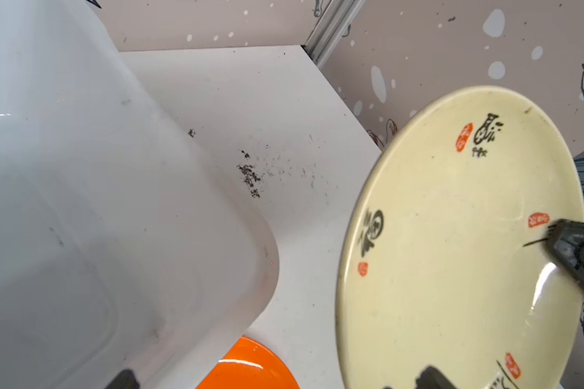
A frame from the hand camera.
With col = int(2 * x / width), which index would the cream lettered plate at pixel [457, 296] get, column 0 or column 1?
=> Column 1.
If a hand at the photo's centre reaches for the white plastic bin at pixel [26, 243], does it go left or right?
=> Left.
